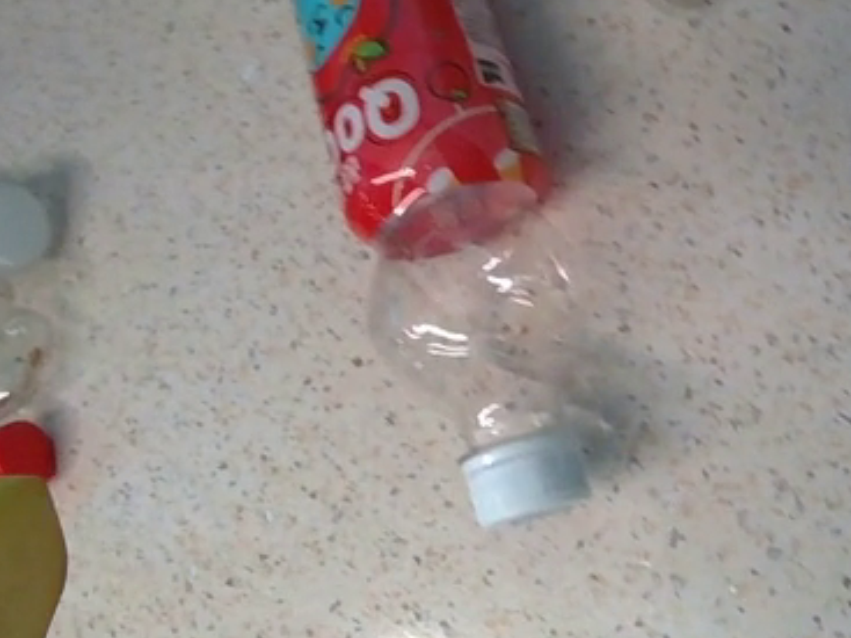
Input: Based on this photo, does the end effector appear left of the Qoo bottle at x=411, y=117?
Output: No.
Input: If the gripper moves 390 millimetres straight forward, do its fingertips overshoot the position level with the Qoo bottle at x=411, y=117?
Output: Yes.
